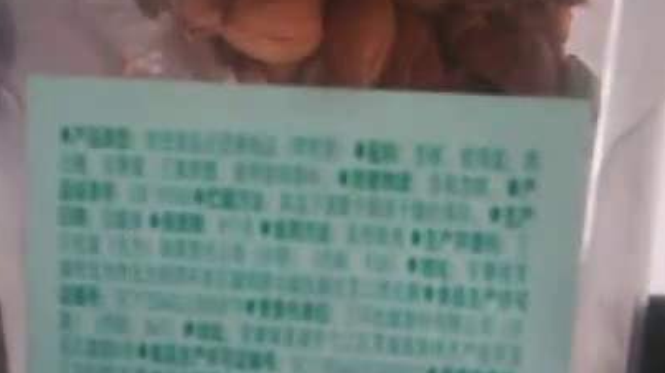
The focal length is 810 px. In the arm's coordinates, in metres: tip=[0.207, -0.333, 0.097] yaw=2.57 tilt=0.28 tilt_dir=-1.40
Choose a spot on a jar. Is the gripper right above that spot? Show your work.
Jar: at (330, 51)
Spot straight below the gripper: (315, 355)
Gap right in the image ≈ 0.006 m
Gap up in the image ≈ 0.046 m
Image right, in the arm's axes = (cos(yaw), sin(yaw)) = (cos(2.57), sin(2.57)) = (-0.841, 0.541)
Image up, in the arm's axes = (-sin(yaw), cos(yaw)) = (-0.541, -0.841)
Move = gap right · image right + gap up · image up = 0.006 · (-0.841, 0.541) + 0.046 · (-0.541, -0.841) = (-0.030, -0.035) m
Target = tip + move = (0.207, -0.333) + (-0.030, -0.035) = (0.177, -0.368) m
Length of the move = √((-0.030)² + (-0.035)²) = 0.046 m
Lined up (within 0.02 m)? 0.046 ≥ 0.02, so no
